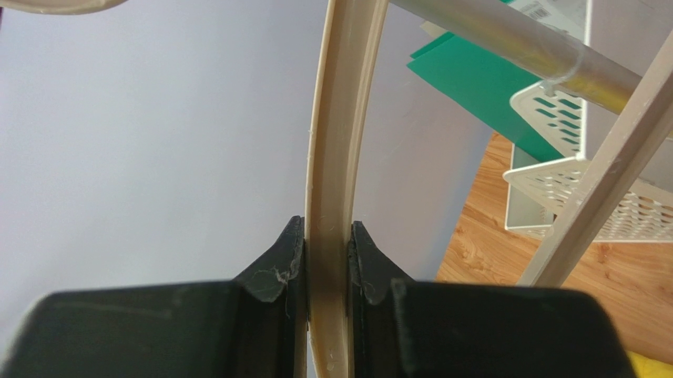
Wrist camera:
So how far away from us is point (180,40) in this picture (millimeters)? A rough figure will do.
622
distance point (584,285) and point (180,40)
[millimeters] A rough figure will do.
776
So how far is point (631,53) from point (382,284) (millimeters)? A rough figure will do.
325
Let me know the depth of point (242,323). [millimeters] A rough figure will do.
42
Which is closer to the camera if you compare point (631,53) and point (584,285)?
point (631,53)
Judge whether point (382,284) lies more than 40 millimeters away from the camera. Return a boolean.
true
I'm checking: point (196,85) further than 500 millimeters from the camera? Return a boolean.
true
